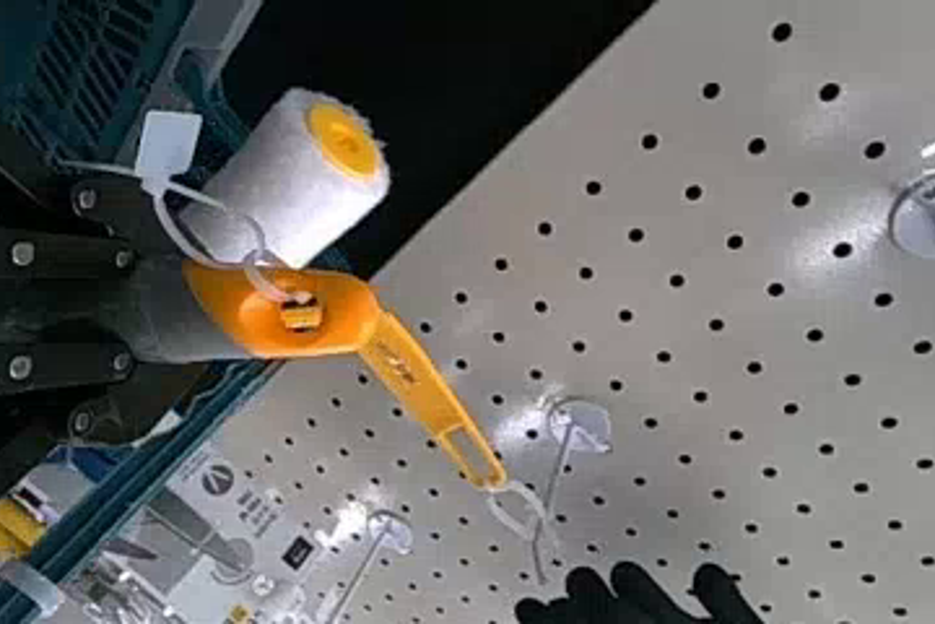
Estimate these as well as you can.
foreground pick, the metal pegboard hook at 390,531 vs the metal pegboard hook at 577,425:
The metal pegboard hook at 577,425
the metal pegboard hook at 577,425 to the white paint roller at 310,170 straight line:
21 centimetres
